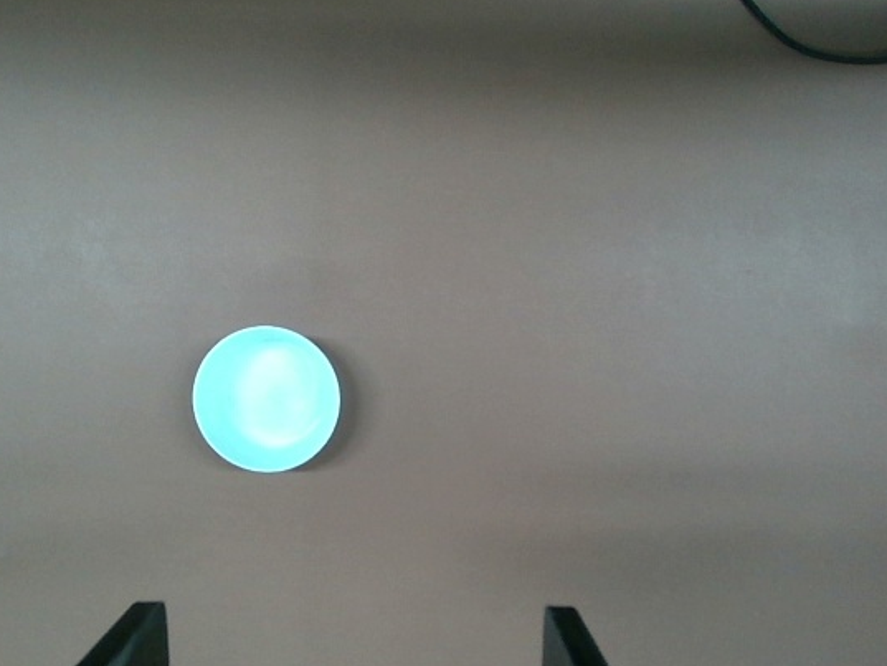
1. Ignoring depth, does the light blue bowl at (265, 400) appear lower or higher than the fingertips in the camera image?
higher
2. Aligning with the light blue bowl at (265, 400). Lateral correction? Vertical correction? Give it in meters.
0.105 metres left, then 0.003 metres up
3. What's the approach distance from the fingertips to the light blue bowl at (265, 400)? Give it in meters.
approx. 0.394 metres
